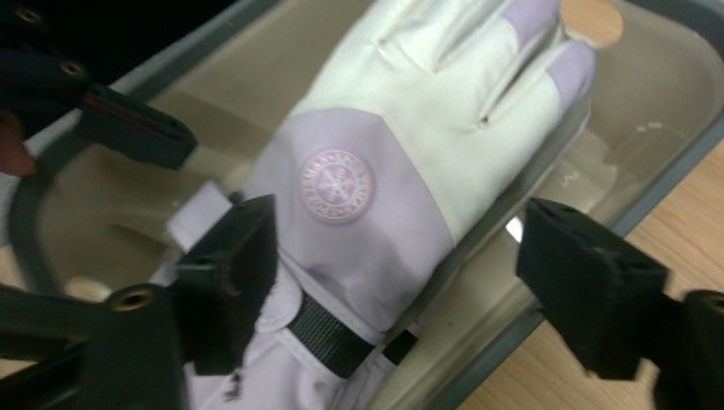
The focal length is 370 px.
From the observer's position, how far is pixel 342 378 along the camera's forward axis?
134mm

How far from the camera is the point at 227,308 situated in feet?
0.224

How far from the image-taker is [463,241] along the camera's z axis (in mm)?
150

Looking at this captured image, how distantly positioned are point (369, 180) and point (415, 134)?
0.085 feet

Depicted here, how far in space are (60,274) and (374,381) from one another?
5.78 inches

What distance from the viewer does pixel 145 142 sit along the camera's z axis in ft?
0.489

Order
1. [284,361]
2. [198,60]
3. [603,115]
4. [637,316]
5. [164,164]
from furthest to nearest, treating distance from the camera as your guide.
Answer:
1. [603,115]
2. [198,60]
3. [164,164]
4. [284,361]
5. [637,316]

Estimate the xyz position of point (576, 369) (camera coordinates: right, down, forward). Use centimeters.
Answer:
(10.2, 7.9, 17.5)

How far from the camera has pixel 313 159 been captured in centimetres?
14.8

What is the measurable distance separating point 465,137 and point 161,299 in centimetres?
11.8

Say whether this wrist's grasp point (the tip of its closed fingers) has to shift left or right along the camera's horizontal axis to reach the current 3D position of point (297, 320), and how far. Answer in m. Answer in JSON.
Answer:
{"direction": "left", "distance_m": 0.032}

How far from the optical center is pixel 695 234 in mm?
189

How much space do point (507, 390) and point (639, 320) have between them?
13.1 cm

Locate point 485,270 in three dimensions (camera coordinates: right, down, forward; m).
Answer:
(0.067, 0.036, 0.199)

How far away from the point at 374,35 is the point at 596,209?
0.150m

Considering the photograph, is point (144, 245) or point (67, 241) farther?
point (144, 245)

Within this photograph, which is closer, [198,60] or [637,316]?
[637,316]

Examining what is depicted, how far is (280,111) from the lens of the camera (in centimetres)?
24.3

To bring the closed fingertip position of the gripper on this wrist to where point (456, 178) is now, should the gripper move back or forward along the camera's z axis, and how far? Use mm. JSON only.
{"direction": "forward", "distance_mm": 30}

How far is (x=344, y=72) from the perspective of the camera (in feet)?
0.534

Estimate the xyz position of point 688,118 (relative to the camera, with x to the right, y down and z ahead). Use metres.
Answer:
(0.142, -0.037, 0.160)

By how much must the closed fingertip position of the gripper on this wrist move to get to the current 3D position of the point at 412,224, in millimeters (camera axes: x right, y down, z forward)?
(11, 1, 31)

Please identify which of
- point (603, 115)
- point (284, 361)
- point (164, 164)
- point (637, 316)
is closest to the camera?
point (637, 316)

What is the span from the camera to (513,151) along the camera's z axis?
142 mm

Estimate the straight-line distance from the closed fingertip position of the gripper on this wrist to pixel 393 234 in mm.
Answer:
34

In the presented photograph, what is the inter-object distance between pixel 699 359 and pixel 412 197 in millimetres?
99

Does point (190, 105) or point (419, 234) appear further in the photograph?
point (190, 105)
